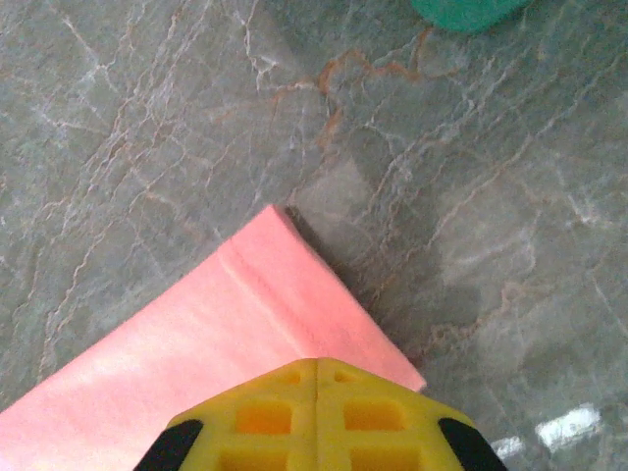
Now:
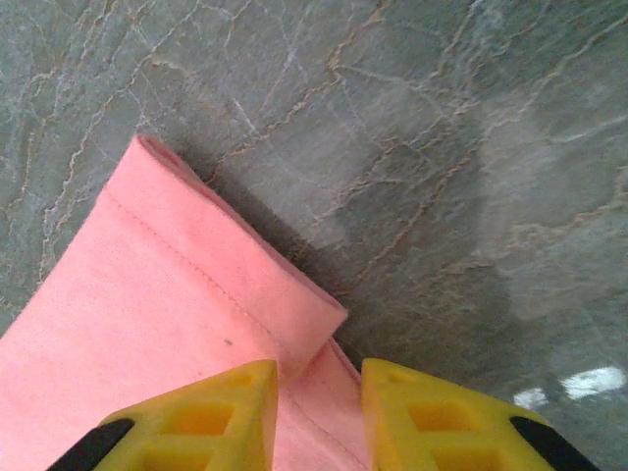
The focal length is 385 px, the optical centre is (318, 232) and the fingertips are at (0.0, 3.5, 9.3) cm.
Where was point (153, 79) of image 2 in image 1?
[147, 209]
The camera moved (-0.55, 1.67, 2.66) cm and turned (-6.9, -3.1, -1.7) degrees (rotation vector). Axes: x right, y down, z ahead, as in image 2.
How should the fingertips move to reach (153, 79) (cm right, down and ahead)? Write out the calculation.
Same point in image 1: (147, 209)
Lens distortion: small
Without the rotation = (147, 209) rotated by (6.9, 3.1, 1.7) degrees = (170, 158)
Disparity in y = 158 - 79 = 79 px
Pixels from centre = 158 - 232 = -74 px
Depth = (focal length * move down - pixels from centre * move ahead) / disparity = (385 * 1.67 - (-74) * 2.66) / 79 = (642.95 - (-196.84)) / 79 = 839.79 / 79 = 10.6 cm
Right of the camera = (x - centre x) * depth / focal length = (153 - 318) * 10.6 / 385 = -4.5 cm
Down from the camera = (y - centre y) * depth / focal length = (79 - 232) * 10.6 / 385 = -4.2 cm
Offset = (right, down, depth) - fingertips = (-4.5, -4.2, 10.6) - (0.0, 3.5, 9.3) = (-4.5, -7.7, 1.3) cm
Between the fingers? no
